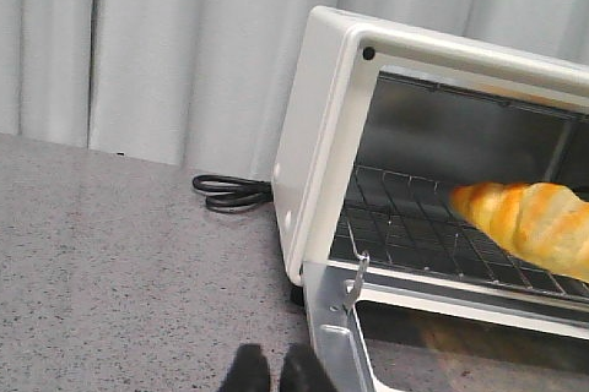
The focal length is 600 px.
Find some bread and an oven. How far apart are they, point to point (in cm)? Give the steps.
Bread: at (540, 222), depth ≈ 40.6 cm
Oven: at (488, 364), depth ≈ 43.3 cm
Offset in the image plane ≈ 10.5 cm
Depth offset = 43.3 - 40.6 = 2.7 cm
Total distance = sqrt(offset in the image plane^2 + depth offset^2) = sqrt(10.5^2 + 2.7^2) = 10.8 cm
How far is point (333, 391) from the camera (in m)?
0.093
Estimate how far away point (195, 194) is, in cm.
62.0
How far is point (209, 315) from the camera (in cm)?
41.5
